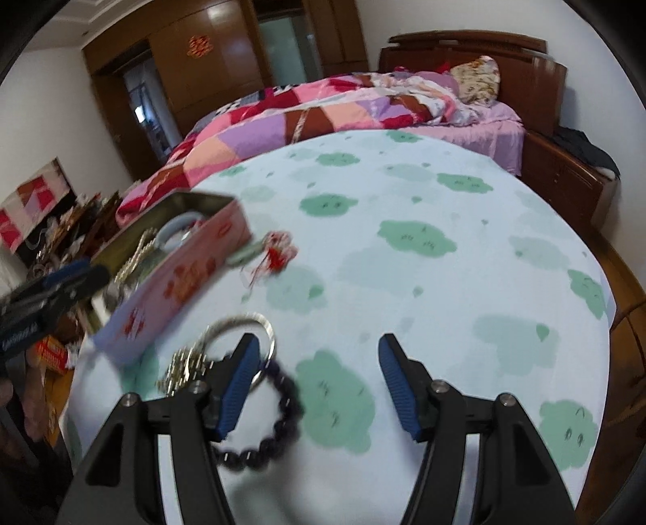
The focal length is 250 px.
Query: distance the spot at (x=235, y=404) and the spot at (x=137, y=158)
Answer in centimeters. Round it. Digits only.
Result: 398
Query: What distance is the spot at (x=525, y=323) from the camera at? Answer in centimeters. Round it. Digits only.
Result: 12
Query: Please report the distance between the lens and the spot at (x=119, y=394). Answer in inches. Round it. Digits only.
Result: 6
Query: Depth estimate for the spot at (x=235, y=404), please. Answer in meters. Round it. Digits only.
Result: 0.08
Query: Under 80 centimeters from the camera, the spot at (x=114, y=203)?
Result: Nope.
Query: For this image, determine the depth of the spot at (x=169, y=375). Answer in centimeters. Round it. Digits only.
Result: 15
